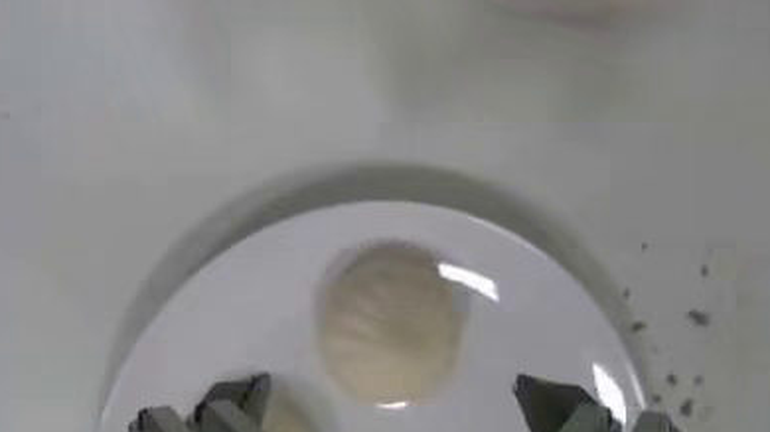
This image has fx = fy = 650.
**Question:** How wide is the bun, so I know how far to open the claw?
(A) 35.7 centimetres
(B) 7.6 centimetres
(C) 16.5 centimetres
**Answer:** B

